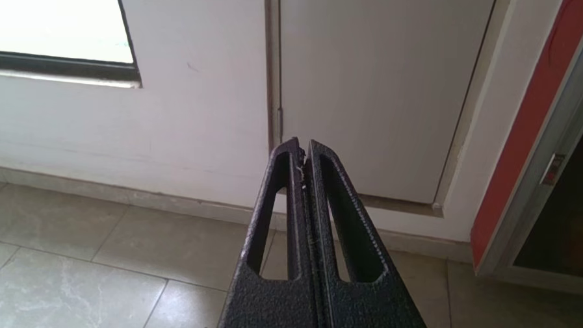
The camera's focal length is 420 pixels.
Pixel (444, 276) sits 1.41m from the camera.
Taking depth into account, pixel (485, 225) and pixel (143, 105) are 1.09m apart.
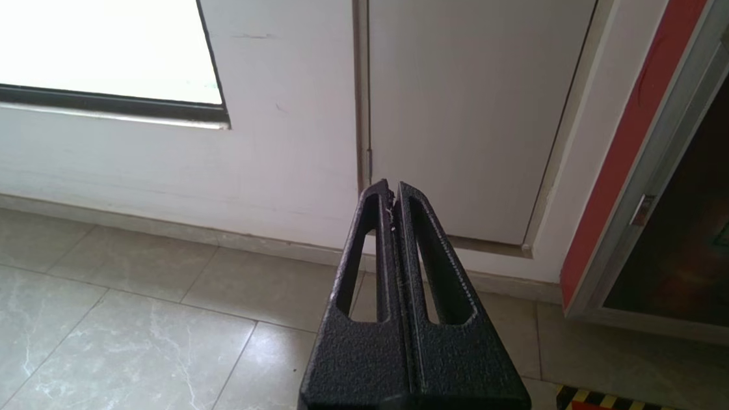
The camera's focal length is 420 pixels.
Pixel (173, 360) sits 1.29m from the camera.
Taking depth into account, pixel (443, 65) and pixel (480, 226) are 0.53m apart.
